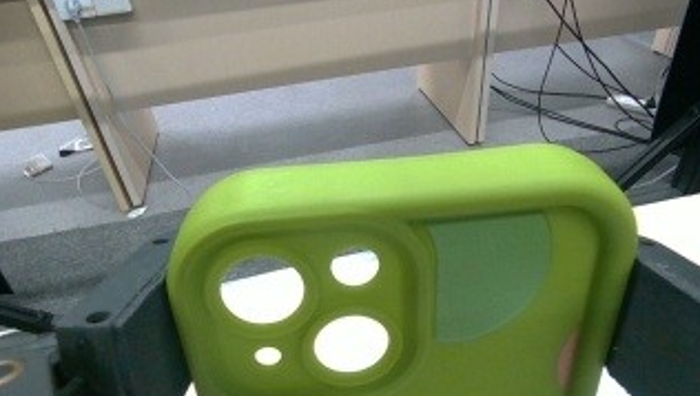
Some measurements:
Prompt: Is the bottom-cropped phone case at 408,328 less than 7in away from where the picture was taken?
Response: Yes.

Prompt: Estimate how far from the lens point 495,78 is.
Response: 211cm or so.

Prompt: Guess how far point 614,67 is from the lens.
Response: I'd estimate 214cm.

